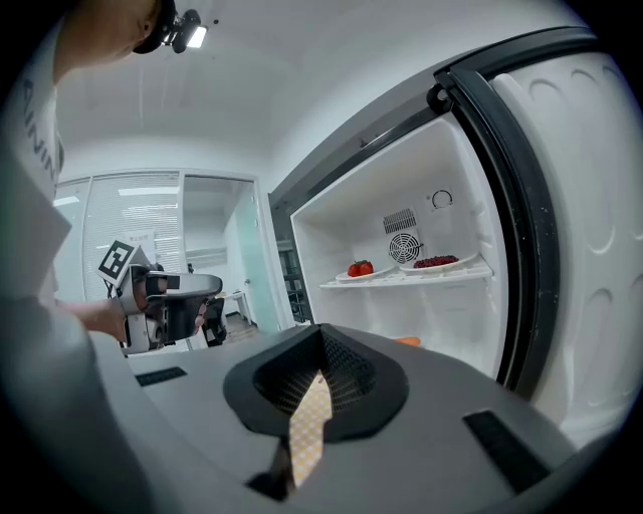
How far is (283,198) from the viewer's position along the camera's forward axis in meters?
2.054

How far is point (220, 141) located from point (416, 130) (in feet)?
7.360

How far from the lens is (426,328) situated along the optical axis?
1.100 ft

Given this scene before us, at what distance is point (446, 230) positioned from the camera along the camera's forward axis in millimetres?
277

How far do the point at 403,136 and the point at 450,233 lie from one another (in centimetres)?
23.8

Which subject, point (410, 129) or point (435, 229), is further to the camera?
point (435, 229)

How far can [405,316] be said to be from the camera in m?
0.380

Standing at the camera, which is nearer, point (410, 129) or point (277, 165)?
point (410, 129)

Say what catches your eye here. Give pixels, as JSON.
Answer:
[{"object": "carrot", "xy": [407, 340]}]

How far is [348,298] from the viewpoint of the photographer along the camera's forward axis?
1.422 feet

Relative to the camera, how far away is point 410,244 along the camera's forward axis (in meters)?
0.342

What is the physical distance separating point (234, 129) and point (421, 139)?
2.433 m

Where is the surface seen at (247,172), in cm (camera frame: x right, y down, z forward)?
(-93.8, -101.8, 164.6)

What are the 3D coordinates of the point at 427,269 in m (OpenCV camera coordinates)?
(0.156, 0.023, 0.202)

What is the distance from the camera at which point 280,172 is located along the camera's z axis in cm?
163.0

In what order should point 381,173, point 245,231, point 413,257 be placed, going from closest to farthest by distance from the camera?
point 381,173, point 413,257, point 245,231

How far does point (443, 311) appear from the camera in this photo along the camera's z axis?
30.1cm

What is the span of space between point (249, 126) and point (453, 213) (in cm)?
258.1
